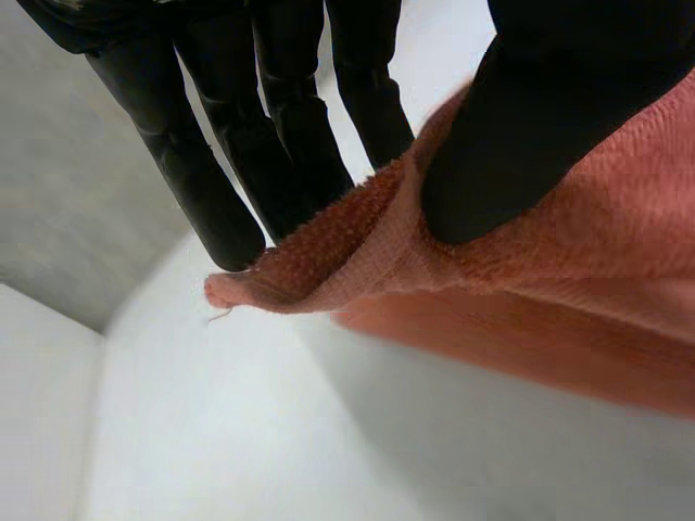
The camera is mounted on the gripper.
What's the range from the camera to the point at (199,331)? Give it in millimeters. Approx. 396 mm
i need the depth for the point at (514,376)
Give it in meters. Approx. 0.168 m
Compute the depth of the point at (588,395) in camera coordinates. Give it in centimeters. Approx. 14.7 cm
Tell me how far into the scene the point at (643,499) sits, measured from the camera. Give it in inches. Approx. 4.8 in
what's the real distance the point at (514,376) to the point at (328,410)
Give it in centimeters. Approx. 10.2 cm
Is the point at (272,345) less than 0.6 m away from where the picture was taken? Yes
